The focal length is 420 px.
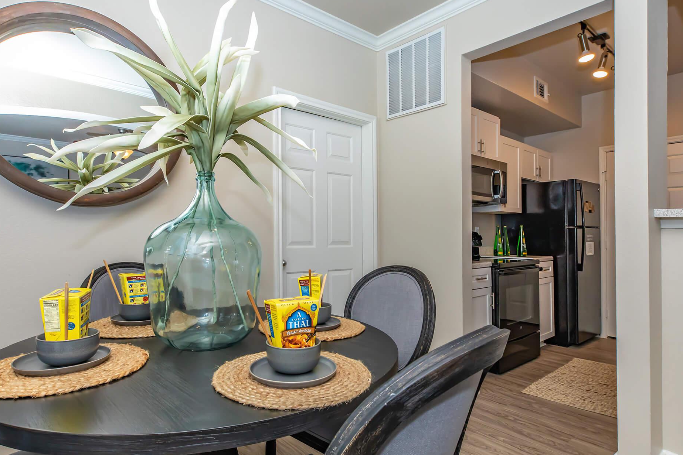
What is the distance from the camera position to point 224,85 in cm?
240

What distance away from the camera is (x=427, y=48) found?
3.00 metres

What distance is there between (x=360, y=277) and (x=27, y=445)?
2668mm

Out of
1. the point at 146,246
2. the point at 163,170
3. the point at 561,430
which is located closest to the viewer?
the point at 146,246

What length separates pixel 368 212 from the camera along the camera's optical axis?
3.25 metres

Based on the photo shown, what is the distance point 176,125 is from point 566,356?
153 inches

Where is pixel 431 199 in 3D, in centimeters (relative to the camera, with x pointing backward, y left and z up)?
(-298, -64, 20)

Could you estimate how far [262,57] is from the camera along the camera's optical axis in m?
2.62

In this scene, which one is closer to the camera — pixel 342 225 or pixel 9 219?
pixel 9 219

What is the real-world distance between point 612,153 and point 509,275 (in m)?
2.42

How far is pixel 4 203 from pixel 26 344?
0.84 metres

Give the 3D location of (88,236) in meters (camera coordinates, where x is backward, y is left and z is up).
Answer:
(-1.96, 1.21, -0.04)

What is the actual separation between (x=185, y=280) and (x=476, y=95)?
3.34 meters

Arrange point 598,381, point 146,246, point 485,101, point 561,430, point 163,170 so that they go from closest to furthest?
point 146,246 < point 163,170 < point 561,430 < point 598,381 < point 485,101

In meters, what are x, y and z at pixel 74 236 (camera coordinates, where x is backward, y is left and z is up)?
(-1.92, 1.25, -0.04)

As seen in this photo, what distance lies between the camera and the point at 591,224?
435cm

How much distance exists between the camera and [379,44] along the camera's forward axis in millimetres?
3313

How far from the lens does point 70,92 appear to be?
192 cm

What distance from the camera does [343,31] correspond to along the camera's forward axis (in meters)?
3.07

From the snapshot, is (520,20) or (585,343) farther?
(585,343)

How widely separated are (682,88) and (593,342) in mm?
2749

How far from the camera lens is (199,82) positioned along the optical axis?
1.33m

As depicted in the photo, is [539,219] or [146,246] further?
[539,219]
